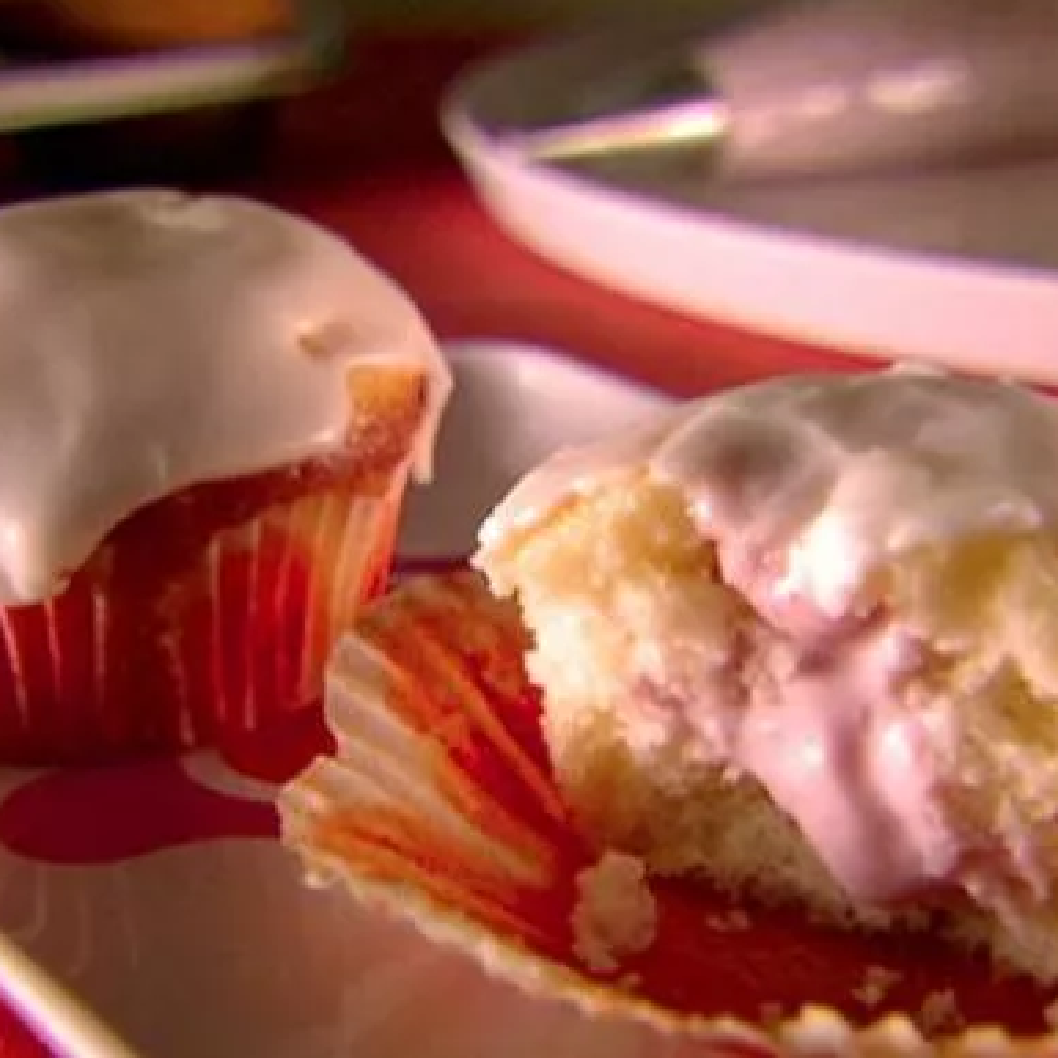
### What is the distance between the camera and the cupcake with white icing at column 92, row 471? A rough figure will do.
The camera is 377 mm from the cupcake with white icing at column 92, row 471.

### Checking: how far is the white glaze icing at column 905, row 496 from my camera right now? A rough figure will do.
That's 330 mm.

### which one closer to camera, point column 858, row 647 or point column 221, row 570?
Point column 858, row 647, by the look of it.

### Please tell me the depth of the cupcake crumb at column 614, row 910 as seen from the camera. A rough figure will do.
Roughly 350 mm.

